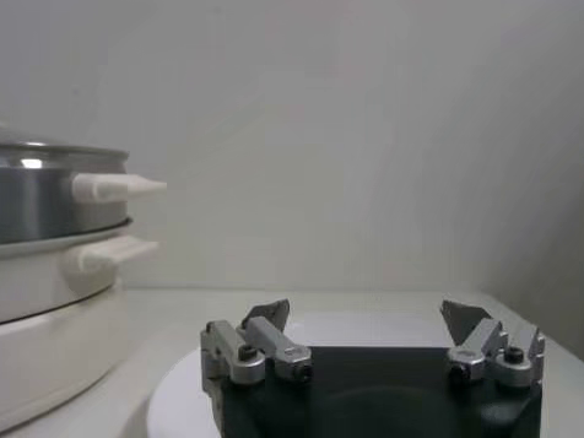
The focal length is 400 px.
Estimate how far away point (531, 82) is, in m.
0.714
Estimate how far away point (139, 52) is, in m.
0.644
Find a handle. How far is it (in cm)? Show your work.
Position in the image: (88, 258)
Edges: (63, 264), (158, 243)
Apparent span = √((158 - 63)² + (264 - 243)²) = 97 px
Real span ≈ 8.6 cm
Distance = focal length × real span / apparent span = 400 × 8.6 / 97 = 35.5 cm
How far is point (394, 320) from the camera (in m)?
0.539
